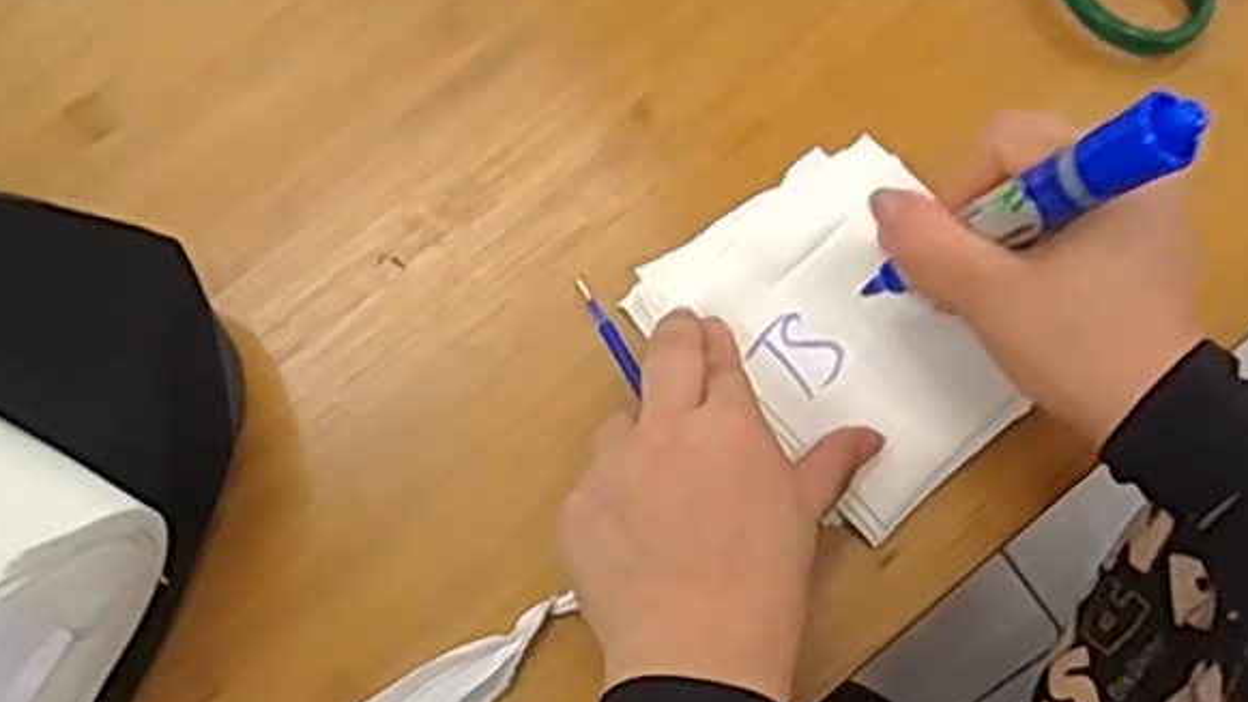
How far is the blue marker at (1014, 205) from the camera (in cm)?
38.4
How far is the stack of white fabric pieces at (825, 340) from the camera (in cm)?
45.2
